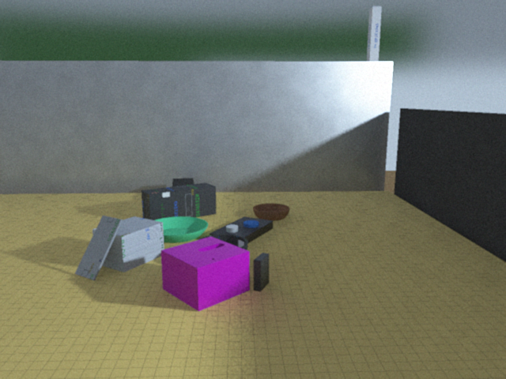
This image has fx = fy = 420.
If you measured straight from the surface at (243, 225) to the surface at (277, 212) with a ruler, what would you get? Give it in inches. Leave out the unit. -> 4.8
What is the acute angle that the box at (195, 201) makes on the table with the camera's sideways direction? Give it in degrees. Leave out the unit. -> 33
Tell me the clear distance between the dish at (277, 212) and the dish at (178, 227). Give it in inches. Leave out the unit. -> 5.7
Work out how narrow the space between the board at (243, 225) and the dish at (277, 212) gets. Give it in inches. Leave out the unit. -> 1.5
